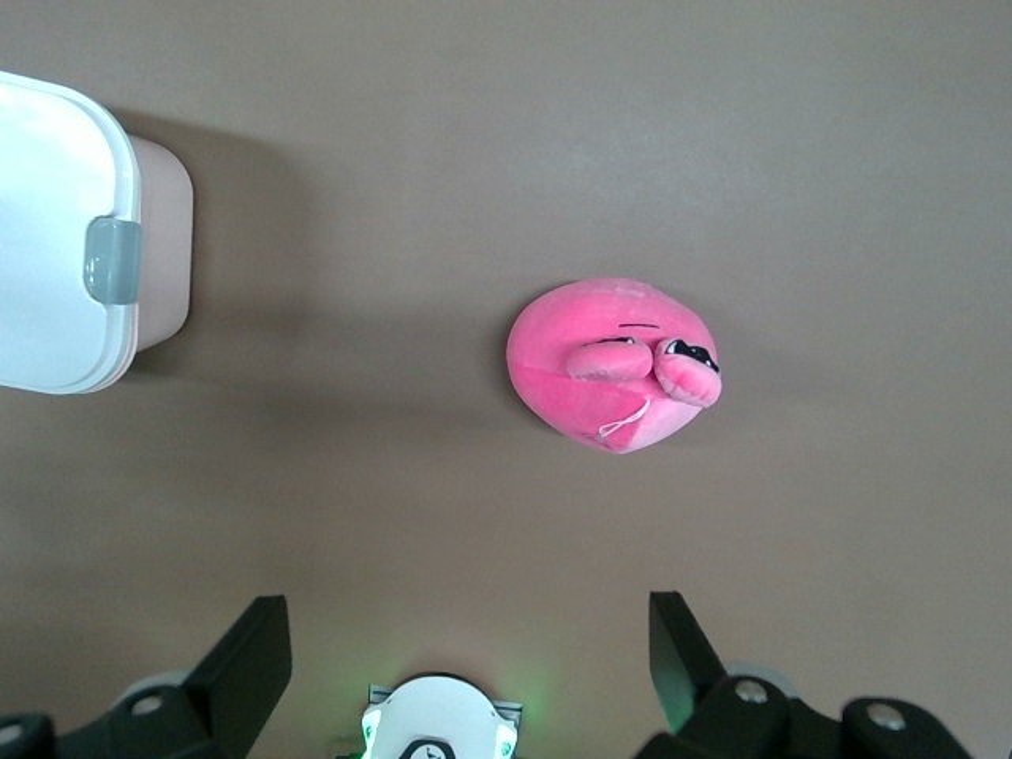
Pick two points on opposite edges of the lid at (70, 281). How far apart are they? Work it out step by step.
True span ≈ 23.3 cm
Endpoints: (70, 90), (70, 392)
Span in the image = 392 − 90 = 302 px
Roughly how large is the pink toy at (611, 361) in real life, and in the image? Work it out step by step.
True span ≈ 16.8 cm
Endpoints: (528, 404), (699, 318)
Span in the image = √((699 − 528)² + (404 − 318)²) = 191 px
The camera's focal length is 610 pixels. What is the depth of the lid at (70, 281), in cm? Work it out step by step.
Depth = focal length × true span / span in the image = 610 × 23.3 / 302 = 47.1 cm
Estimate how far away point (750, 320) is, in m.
0.61
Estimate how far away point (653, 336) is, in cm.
49.7
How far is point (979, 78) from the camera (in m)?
0.55
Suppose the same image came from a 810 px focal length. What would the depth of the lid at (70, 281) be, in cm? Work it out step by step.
Depth = focal length × true span / span in the image = 810 × 23.3 / 302 = 62.5 cm
